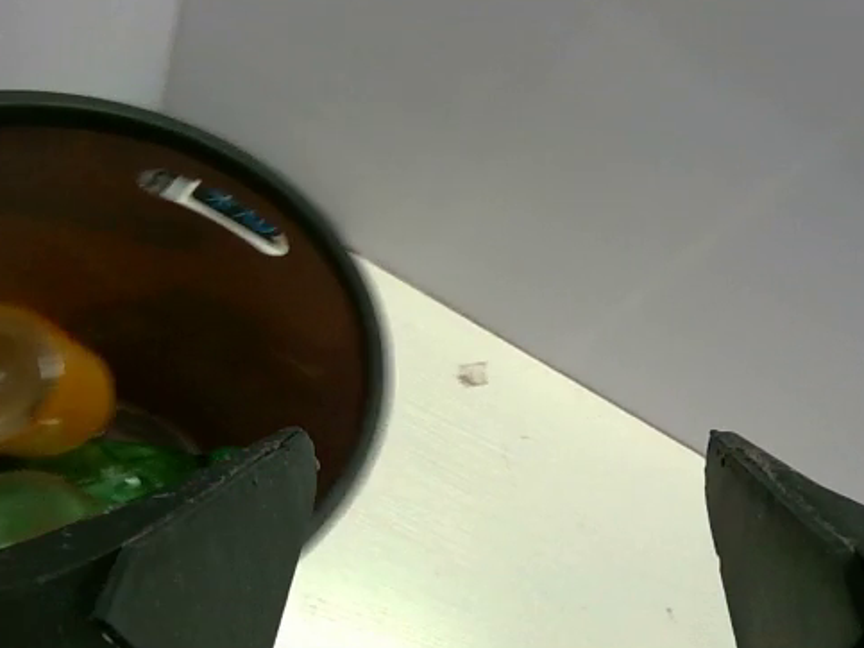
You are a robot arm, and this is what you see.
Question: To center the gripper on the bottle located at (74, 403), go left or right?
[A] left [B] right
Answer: A

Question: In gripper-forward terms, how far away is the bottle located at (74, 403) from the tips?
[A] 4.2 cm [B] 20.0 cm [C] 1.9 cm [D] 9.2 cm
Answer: D

